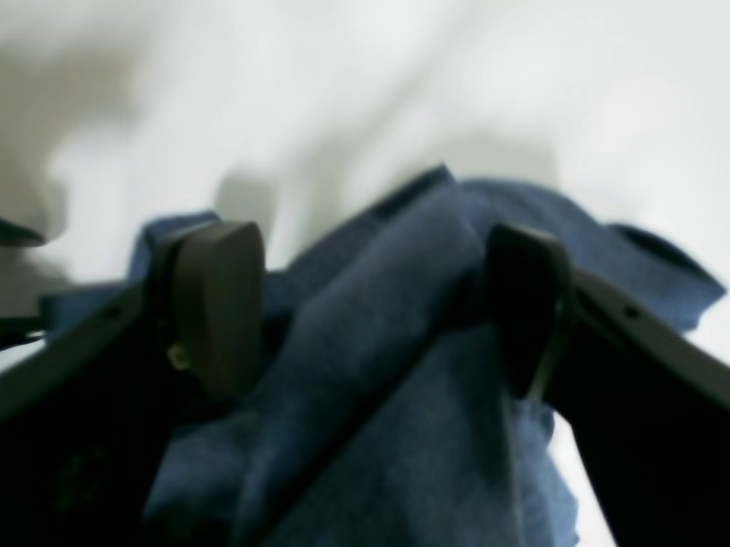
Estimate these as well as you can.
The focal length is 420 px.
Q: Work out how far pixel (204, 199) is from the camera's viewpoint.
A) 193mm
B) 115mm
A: A
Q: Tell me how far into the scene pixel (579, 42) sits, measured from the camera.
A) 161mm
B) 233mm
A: B
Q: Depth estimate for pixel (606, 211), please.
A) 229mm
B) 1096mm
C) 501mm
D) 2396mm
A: A
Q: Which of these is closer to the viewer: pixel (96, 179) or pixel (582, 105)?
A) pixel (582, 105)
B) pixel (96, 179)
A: B
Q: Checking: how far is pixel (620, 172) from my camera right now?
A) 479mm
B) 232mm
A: B
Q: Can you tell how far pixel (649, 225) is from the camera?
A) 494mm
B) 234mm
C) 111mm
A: B
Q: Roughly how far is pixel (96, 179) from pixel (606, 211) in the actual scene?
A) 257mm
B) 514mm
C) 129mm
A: A
